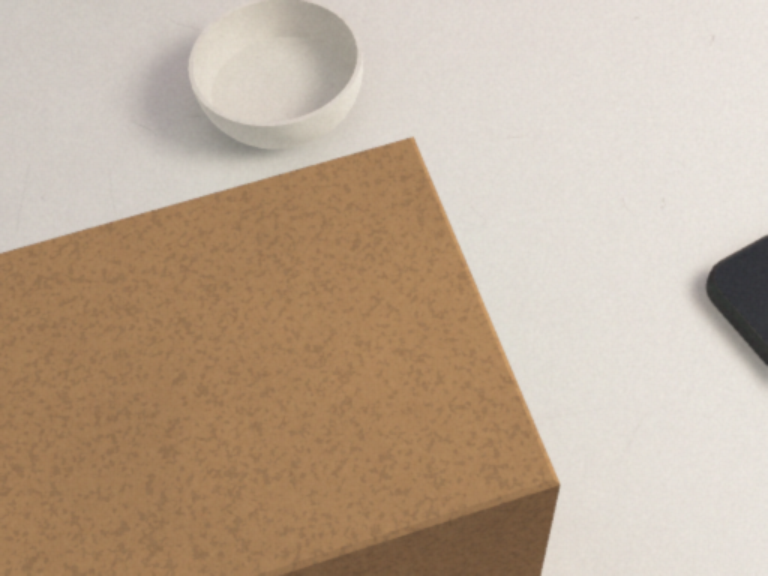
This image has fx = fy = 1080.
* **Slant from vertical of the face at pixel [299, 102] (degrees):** 90°
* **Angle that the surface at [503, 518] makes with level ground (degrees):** 90°
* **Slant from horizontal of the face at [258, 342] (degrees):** 0°
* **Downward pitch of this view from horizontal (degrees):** 58°
